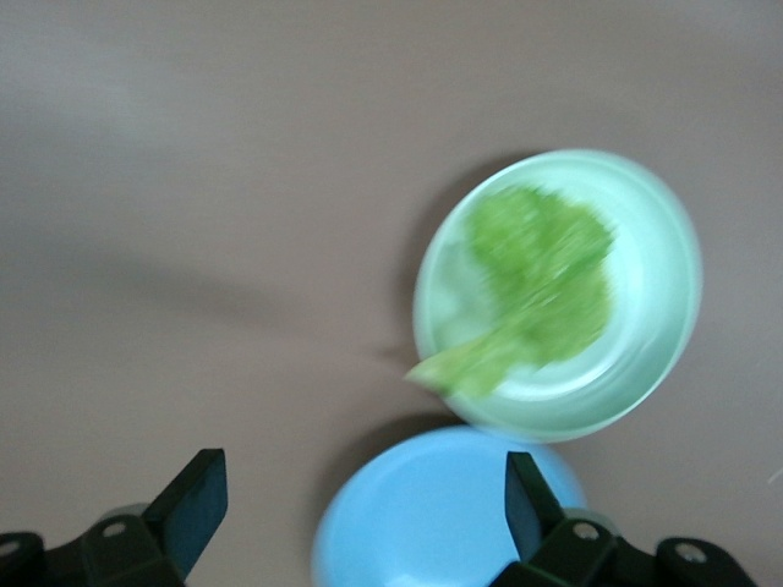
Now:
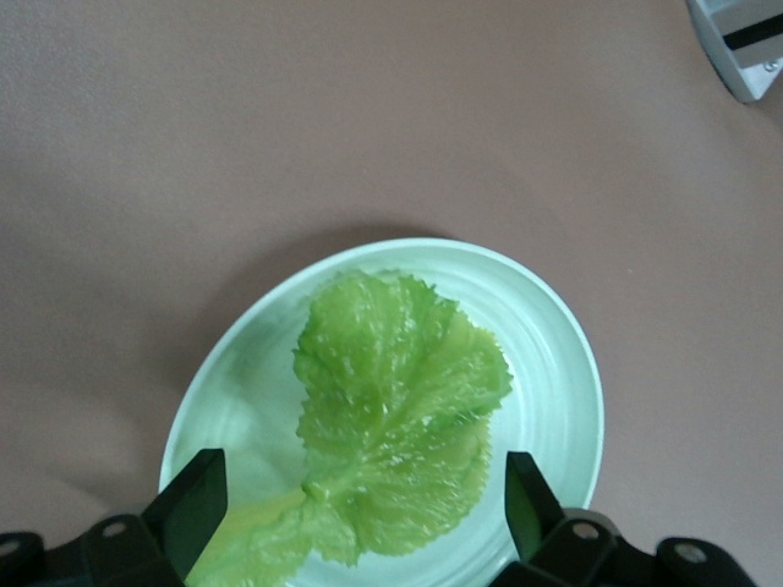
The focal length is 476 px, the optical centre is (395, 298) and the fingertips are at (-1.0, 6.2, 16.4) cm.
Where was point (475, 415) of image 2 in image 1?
[588, 259]
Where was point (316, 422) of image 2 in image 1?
[494, 290]
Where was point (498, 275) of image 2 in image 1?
[583, 167]
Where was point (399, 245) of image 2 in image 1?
[513, 168]
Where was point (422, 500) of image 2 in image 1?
[571, 322]
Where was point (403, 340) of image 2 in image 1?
[530, 225]
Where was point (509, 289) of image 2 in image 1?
[592, 174]
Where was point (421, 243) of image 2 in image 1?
[526, 163]
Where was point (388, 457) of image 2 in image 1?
[542, 296]
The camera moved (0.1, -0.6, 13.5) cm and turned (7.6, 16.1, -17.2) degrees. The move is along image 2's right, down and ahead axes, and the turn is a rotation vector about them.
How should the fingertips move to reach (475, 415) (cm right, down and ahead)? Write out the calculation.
In image 1: (588, 259)
Lens distortion: small
With the camera's turn undone = (588, 259) rotated by (-7.6, -16.1, 17.2) degrees = (440, 358)
Disparity in y = 358 - 415 = -57 px
Pixels from centre = 358 - 298 = 60 px
Depth = (focal length · move down - pixels from centre · move ahead) / disparity = (476 · (-0.6) - 60 · 13.5) / (-57) = (-285.6 - 810) / (-57) = -1095.6 / (-57) = 19.2 cm
Right of the camera = (x - centre x) · depth / focal length = (475 - 395) · 19.2 / 476 = 3.2 cm
Down from the camera = (y - centre y) · depth / focal length = (415 - 298) · 19.2 / 476 = 4.7 cm
From the fingertips = (right, down, depth) - fingertips = (3.2, 4.7, 19.2) - (-1.0, 6.2, 16.4) = (4.2, -1.5, 2.8) cm
Would closing now pinch that exact spot? no
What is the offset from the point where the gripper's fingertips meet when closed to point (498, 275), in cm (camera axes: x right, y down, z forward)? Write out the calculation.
In image 1: (583, 167)
Lens distortion: small
With the camera's turn undone = (583, 167) rotated by (-7.6, -16.1, 17.2) degrees = (458, 276)
Disparity in x = 458 - 498 = -40 px
Pixels from centre = 458 - 395 = 63 px
Depth = (focal length · move right - pixels from centre · move ahead) / disparity = (476 · 0.1 - 63 · 13.5) / (-40) = (47.6 - 850.5) / (-40) = -802.9 / (-40) = 20.1 cm
Right of the camera = (x - centre x) · depth / focal length = (498 - 395) · 20.1 / 476 = 4.3 cm
Down from the camera = (y - centre y) · depth / focal length = (275 - 298) · 20.1 / 476 = -1.0 cm
From the fingertips = (right, down, depth) - fingertips = (4.3, -1.0, 20.1) - (-1.0, 6.2, 16.4) = (5.3, -7.2, 3.7) cm
Would closing now pinch that exact spot? no
